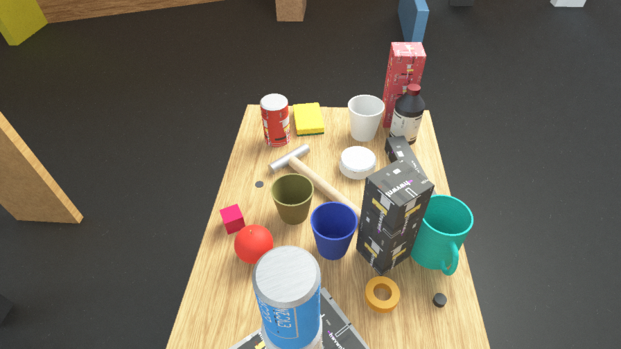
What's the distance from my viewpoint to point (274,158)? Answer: 0.88 metres
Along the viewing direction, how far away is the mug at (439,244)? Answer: 0.61 metres
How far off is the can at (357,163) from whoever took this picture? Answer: 0.81 metres
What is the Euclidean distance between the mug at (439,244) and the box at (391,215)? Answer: 0.13 metres
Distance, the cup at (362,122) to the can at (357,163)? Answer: 0.11 metres
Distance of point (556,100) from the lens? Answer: 2.19 metres
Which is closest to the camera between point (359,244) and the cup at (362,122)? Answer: point (359,244)
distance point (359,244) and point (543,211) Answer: 1.33 metres
